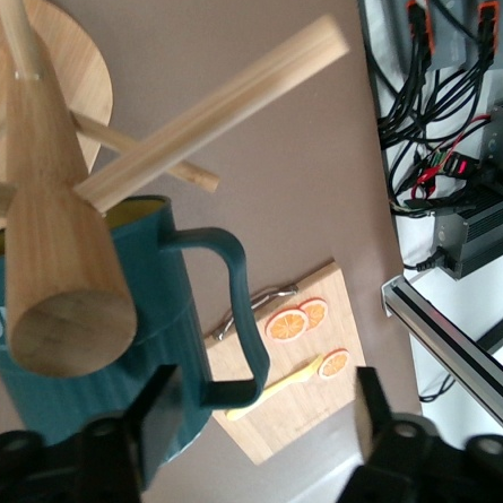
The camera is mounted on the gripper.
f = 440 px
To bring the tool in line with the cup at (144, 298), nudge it left.
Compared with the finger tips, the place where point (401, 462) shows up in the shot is lower.
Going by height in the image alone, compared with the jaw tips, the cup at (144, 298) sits higher.
